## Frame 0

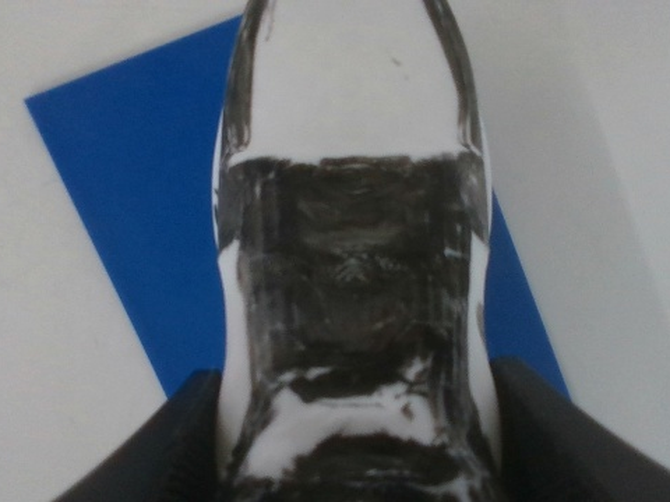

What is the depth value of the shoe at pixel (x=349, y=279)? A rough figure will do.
9 cm
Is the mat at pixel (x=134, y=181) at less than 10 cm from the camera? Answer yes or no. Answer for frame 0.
no
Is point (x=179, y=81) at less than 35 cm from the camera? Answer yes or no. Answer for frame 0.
yes
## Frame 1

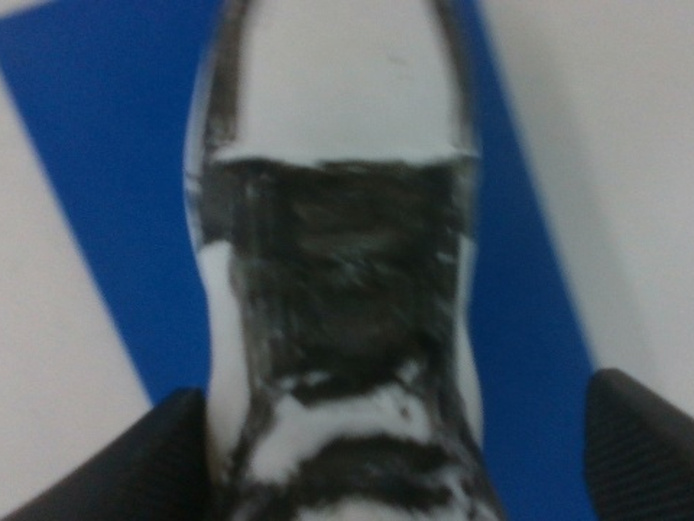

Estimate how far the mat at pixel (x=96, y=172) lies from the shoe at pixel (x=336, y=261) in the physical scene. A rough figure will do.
8 cm
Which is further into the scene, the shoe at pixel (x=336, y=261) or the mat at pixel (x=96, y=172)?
the mat
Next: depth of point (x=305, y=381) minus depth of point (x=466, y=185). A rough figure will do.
-7 cm
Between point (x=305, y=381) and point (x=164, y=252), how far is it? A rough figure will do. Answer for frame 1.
8 cm
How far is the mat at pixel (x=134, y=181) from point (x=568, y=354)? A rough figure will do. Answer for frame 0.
14 cm
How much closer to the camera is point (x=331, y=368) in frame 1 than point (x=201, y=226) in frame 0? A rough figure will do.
8 cm
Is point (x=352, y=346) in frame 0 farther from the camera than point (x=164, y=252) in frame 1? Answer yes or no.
no
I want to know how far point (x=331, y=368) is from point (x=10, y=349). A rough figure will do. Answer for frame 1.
10 cm
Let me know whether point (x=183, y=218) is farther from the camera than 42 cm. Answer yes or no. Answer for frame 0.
no
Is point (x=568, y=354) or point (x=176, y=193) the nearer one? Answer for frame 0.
point (x=176, y=193)
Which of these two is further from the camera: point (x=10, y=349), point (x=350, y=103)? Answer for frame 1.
point (x=10, y=349)
